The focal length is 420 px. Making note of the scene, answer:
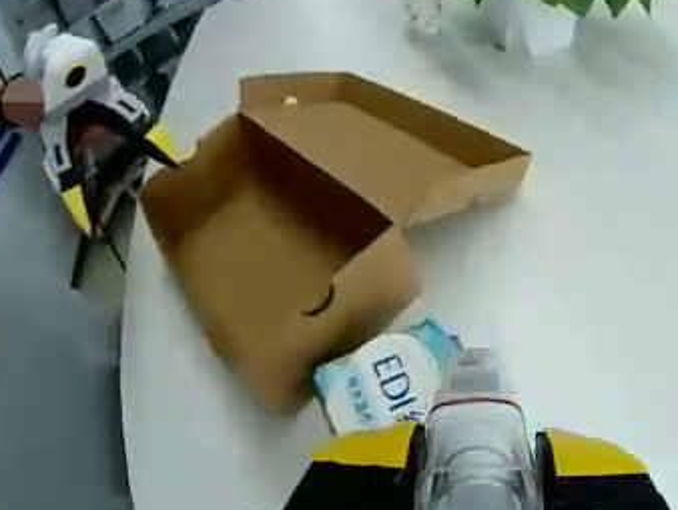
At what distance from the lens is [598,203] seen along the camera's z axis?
1.124 feet

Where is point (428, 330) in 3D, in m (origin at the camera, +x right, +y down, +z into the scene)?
(0.058, 0.050, 0.273)

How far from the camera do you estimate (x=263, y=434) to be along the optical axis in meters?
0.325

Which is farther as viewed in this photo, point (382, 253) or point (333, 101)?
point (333, 101)

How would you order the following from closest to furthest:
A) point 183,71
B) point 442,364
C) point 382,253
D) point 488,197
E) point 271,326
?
point 442,364, point 382,253, point 488,197, point 271,326, point 183,71

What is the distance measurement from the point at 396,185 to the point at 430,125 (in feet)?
0.437

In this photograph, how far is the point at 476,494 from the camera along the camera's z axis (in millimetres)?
80

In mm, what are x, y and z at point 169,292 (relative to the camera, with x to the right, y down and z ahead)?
(-198, 43, 460)

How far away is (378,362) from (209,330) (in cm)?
13.1

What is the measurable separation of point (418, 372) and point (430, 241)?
0.536ft

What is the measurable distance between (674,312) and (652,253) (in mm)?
61

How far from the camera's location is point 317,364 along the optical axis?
30.5 cm

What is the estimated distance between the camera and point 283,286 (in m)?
0.402

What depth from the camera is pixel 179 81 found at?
87.0cm

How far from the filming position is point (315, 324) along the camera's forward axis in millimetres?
281

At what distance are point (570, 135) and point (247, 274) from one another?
380mm

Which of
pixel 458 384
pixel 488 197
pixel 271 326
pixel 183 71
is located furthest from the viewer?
pixel 183 71

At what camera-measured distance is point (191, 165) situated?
18.38 inches

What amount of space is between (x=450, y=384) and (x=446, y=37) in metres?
0.661

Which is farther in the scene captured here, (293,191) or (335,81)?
(335,81)

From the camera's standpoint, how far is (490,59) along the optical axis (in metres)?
0.548

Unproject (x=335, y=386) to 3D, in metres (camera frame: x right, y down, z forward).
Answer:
(-0.005, 0.082, 0.259)
